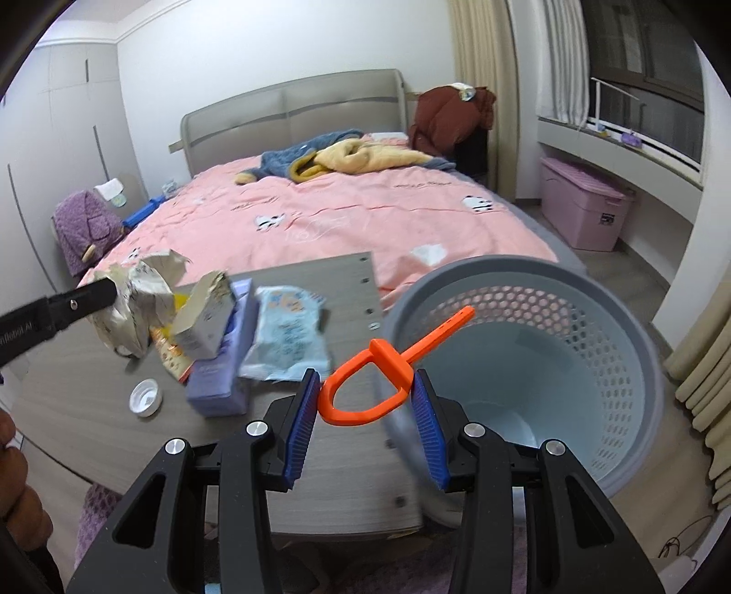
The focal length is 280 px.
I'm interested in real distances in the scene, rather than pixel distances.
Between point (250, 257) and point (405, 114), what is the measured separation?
2.015 m

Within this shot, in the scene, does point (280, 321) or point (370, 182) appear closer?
point (280, 321)

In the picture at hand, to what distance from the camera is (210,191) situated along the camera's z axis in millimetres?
1195

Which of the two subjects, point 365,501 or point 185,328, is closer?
point 365,501

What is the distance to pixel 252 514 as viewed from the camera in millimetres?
42

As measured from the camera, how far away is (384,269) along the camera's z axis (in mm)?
466

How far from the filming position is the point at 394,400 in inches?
4.62

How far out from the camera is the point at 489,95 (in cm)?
111.0

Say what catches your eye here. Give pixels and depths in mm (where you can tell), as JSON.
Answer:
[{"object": "purple box", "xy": [215, 389], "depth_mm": 184}, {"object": "white bottle cap", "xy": [145, 398], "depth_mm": 206}, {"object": "long stem", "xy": [366, 393], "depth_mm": 208}, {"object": "grey-blue perforated basket", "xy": [617, 366]}, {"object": "blue wipes pack", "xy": [288, 338], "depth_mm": 219}, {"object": "torn small box", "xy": [206, 320], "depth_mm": 202}]

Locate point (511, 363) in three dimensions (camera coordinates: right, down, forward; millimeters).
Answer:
(204, 79, 351)

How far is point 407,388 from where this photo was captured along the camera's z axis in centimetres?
11.6

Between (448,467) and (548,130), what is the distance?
89.76 inches

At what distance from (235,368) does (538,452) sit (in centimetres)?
20.8

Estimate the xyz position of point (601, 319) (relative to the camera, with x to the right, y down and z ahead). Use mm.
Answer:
(251, 14, 221)

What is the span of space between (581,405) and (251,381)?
35.8 cm

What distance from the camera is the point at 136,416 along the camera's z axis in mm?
195

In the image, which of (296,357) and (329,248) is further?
(329,248)

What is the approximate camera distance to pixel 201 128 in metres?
1.670
